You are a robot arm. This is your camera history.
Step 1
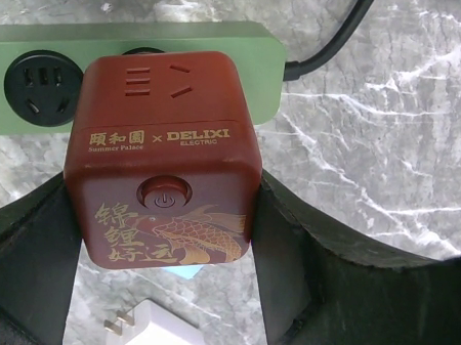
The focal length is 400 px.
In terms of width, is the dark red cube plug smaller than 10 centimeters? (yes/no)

Yes.

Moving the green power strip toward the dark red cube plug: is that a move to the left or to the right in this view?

Right.

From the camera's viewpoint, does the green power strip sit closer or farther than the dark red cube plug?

Farther.

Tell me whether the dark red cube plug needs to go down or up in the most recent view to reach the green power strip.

Up.

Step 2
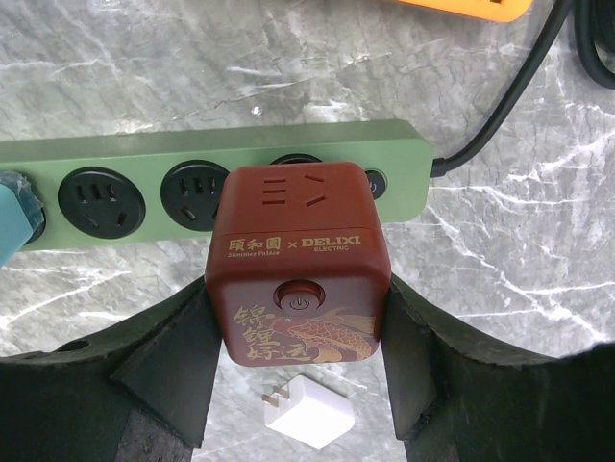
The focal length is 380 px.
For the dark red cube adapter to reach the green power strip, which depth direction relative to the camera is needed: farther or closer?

Farther.

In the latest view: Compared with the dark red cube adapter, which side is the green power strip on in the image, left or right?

Left.

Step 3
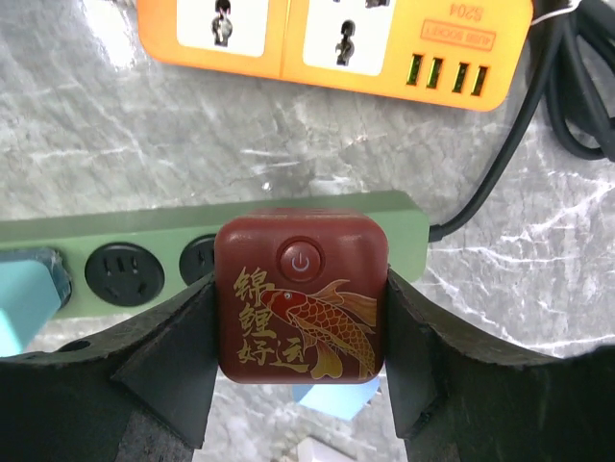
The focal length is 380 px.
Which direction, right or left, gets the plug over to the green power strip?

Left.

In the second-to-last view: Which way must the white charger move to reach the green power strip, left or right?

Left.

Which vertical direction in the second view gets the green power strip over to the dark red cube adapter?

Down.

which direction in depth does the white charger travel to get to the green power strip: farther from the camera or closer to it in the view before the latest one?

Closer.

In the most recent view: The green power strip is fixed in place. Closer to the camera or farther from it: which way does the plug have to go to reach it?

Farther.

